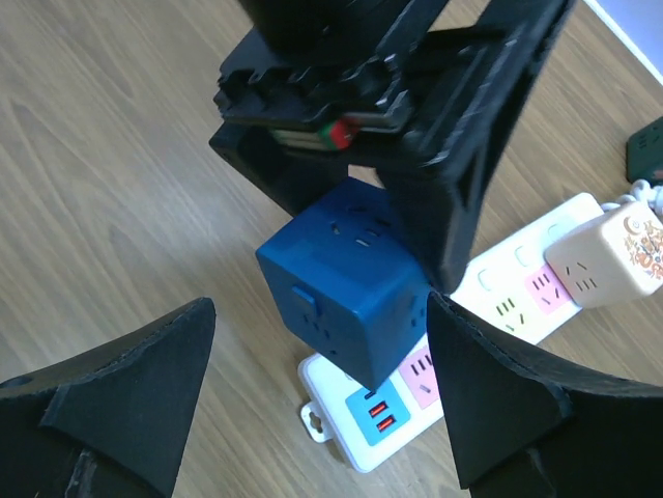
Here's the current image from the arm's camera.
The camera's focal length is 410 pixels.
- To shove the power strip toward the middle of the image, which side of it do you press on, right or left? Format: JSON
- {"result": "right"}
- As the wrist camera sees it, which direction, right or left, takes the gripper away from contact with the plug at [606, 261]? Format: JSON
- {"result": "left"}
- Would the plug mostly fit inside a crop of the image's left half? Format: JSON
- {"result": "no"}
